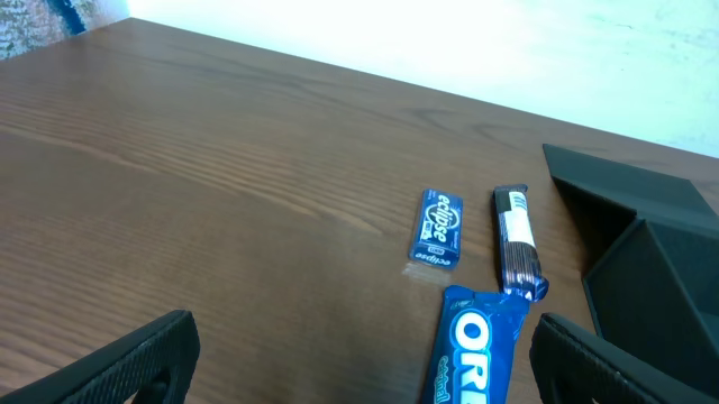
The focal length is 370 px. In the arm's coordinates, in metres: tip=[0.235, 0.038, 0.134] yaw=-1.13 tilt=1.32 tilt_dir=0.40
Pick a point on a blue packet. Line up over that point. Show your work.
Blue packet: at (483, 315)
Going straight down, the gripper lands: below the picture
Gap right in the picture ≈ 0.096 m
Gap up in the picture ≈ 0.080 m
Picture right, in the arm's axes = (cos(yaw), sin(yaw)) = (cos(-1.13), sin(-1.13)) = (0.427, -0.904)
Picture up, in the arm's axes = (-sin(yaw), cos(yaw)) = (0.904, 0.427)
Move = gap right * picture right + gap up * picture up = 0.096 * (0.427, -0.904) + 0.080 * (0.904, 0.427) = (0.113, -0.053) m
New position = tip + move = (0.235, 0.038) + (0.113, -0.053) = (0.348, -0.015) m
Length of the move = sqrt(0.113^2 + (-0.053)^2) = 0.125 m
Lined up before the move (within 0.02 m)? 0.125 >= 0.02, so no
